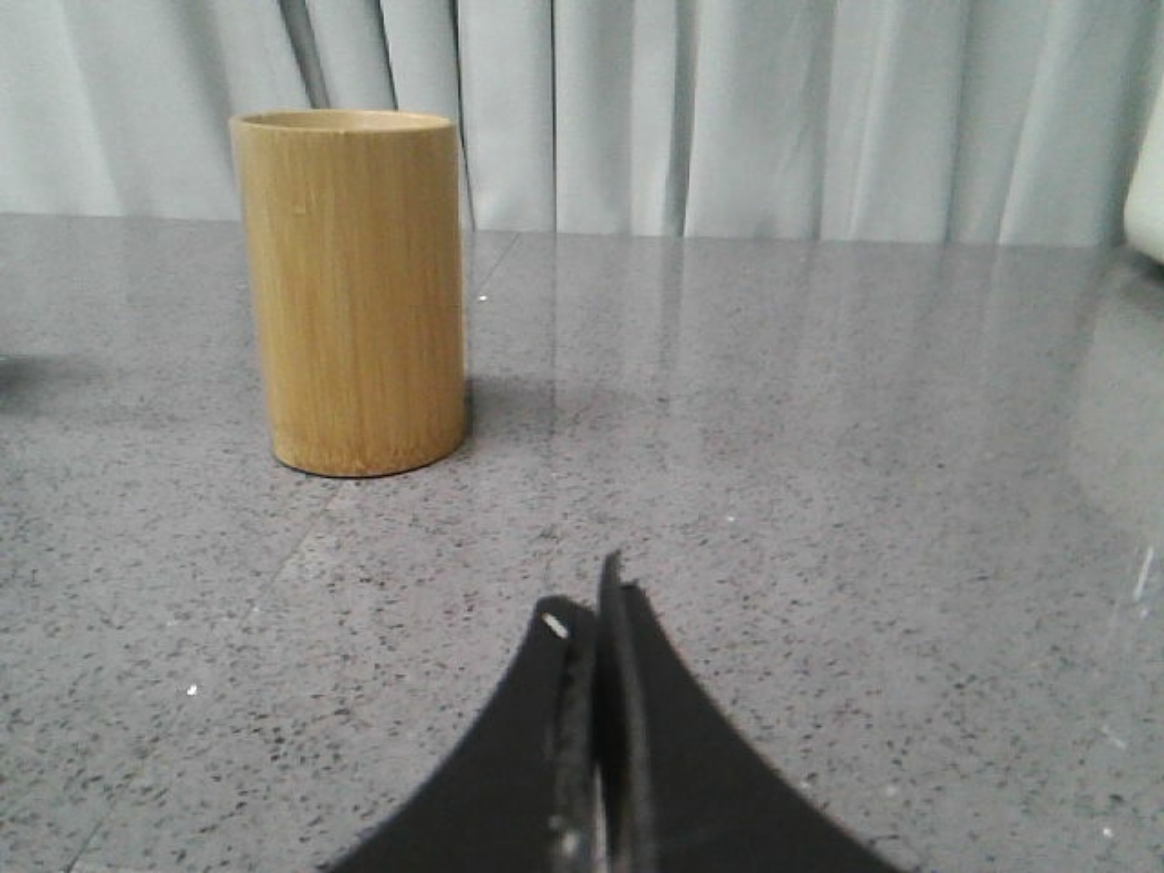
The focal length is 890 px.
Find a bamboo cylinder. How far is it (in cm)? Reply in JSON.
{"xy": [350, 191], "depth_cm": 30.8}
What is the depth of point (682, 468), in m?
0.363
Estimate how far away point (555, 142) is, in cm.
73.5
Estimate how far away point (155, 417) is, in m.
0.403
